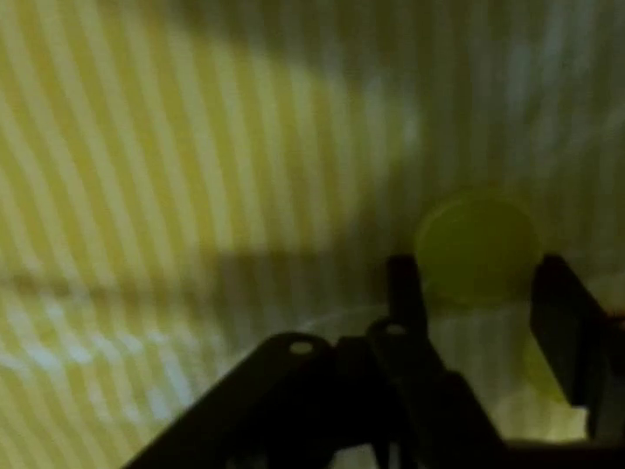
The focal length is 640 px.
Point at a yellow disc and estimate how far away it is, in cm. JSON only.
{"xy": [476, 235], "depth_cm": 15.6}
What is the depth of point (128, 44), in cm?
13.7
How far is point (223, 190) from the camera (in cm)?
15.3
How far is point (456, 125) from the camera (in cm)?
14.8
